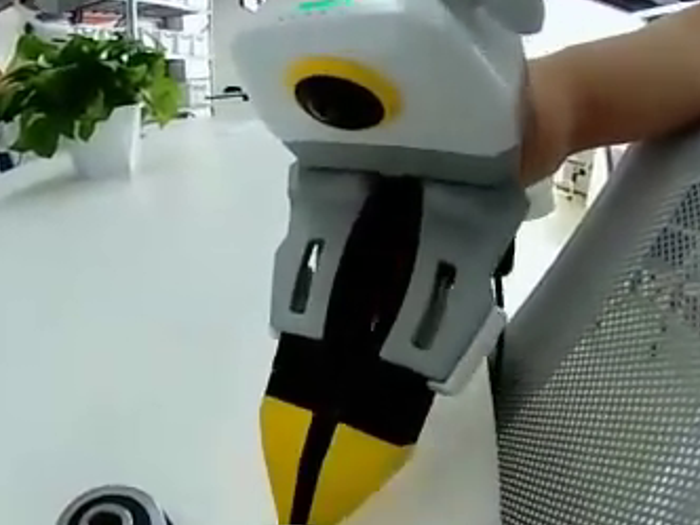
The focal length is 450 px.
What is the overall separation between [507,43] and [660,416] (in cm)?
13.9

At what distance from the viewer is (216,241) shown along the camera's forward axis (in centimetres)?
40.3

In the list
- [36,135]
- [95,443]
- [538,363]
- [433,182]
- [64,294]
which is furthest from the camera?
[36,135]

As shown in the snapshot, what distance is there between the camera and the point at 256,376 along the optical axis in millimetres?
223

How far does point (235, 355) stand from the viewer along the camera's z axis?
0.239m

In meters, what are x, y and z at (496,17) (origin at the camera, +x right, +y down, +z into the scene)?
(0.038, -0.065, 0.099)

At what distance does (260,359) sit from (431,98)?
0.583 feet

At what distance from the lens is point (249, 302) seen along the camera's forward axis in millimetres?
296

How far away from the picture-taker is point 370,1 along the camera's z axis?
85 millimetres

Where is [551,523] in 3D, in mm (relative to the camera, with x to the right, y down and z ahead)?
(84, 98, 142)

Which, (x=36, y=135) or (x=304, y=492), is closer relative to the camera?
(x=304, y=492)

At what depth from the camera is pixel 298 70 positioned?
0.098m

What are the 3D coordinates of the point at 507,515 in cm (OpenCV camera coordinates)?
(7.0, 10.3, 15.9)

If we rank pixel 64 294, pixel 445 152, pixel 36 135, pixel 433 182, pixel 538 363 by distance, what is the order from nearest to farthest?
pixel 445 152, pixel 433 182, pixel 538 363, pixel 64 294, pixel 36 135

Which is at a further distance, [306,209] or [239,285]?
[239,285]

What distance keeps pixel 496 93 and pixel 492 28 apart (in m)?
0.023

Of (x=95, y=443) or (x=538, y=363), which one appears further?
(x=538, y=363)

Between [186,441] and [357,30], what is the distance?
17.2 cm

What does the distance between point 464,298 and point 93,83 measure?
764 mm

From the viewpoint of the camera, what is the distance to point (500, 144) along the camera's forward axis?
107 millimetres

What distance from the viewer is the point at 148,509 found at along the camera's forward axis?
12.0cm

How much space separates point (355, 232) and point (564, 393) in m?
0.128

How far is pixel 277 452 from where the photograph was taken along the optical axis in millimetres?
135
